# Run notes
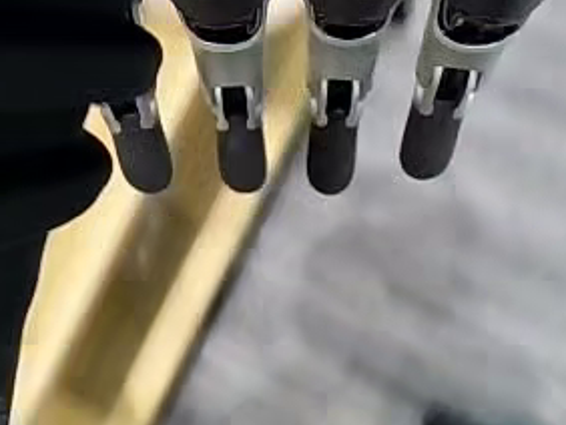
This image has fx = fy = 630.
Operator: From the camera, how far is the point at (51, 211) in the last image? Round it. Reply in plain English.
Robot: The point at (51, 211) in the last image lies at roughly 6 centimeters from the camera.
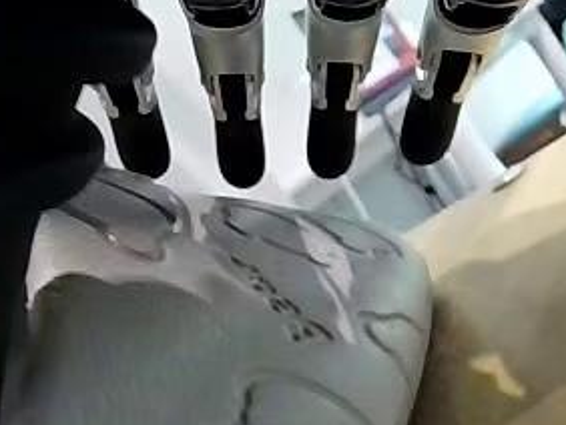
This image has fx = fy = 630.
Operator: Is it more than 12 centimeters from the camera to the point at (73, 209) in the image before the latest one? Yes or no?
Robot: No.
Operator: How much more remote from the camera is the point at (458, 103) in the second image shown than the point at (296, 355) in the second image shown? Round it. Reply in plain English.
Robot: The distance from the camera to the point at (458, 103) in the second image shown minus the distance to the point at (296, 355) in the second image shown comes out to 4 centimeters.
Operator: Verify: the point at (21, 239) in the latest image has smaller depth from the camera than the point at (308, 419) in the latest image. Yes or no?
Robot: Yes.
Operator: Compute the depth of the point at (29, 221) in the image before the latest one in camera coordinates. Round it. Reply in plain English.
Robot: The image puts the point at (29, 221) in the image before the latest one at a depth of 6 centimeters.
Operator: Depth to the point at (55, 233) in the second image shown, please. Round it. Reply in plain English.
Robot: Seen from the camera, the point at (55, 233) in the second image shown lies at a depth of 11 centimeters.
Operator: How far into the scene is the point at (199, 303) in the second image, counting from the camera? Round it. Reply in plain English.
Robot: From where the picture was taken, the point at (199, 303) in the second image is about 10 centimeters away.
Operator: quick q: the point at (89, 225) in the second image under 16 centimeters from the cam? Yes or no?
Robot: Yes.
